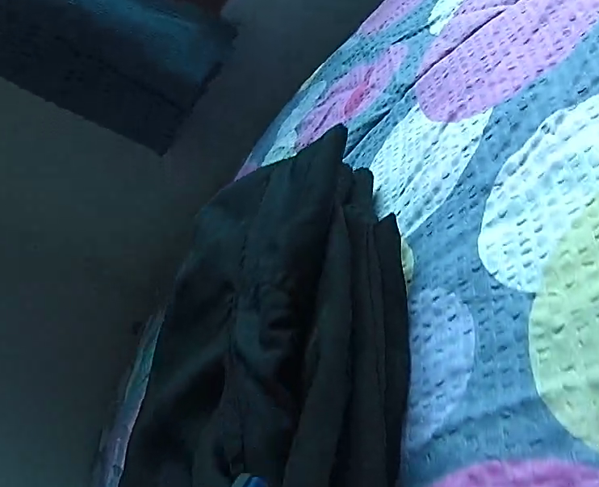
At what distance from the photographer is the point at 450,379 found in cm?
16.5

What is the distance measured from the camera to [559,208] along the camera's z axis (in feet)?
0.521

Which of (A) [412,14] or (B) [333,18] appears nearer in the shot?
(A) [412,14]

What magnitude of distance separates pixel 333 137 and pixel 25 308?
4.041 ft

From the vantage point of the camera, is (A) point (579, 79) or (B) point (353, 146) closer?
(A) point (579, 79)

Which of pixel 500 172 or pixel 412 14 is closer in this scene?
pixel 500 172

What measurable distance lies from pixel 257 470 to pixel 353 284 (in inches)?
3.25

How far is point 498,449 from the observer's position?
0.417 feet

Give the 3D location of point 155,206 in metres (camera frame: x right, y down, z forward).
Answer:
(-0.351, -0.100, 1.173)

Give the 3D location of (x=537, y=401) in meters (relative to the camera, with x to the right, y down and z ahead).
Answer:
(0.067, 0.044, 0.125)

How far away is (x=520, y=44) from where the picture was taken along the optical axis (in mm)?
247

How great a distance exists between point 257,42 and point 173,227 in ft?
1.785

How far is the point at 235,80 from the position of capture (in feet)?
2.880

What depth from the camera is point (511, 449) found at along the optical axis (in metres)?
0.123

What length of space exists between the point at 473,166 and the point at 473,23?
0.146 meters

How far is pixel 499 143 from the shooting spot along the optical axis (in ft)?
0.704

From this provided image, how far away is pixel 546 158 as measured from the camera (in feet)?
0.590

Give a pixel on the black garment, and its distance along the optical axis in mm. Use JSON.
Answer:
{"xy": [303, 387], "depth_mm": 166}
